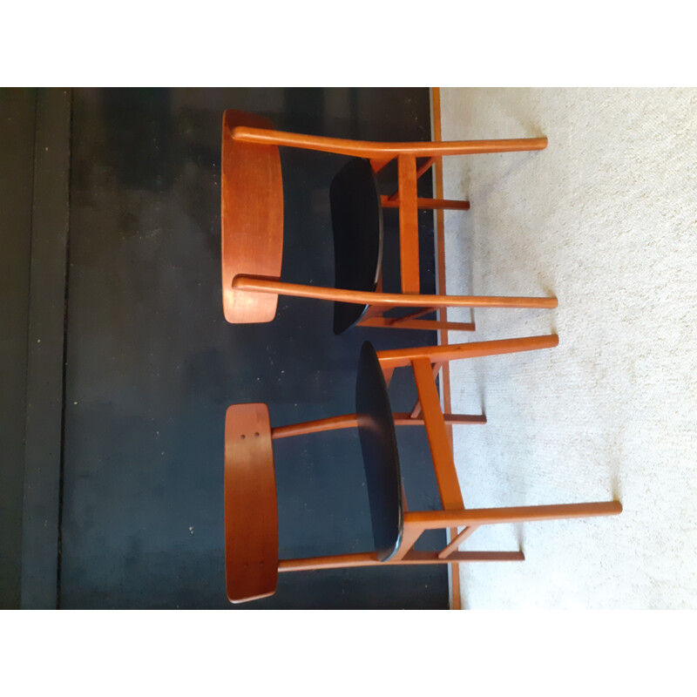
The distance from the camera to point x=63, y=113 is 2.480 m.
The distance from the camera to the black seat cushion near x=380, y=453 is 1.720 m.
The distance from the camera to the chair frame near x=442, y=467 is 1.810 m.
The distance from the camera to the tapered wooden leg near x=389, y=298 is 1.790 m.
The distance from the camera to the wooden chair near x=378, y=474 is 1.757 m.
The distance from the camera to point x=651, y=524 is 1.706 m.
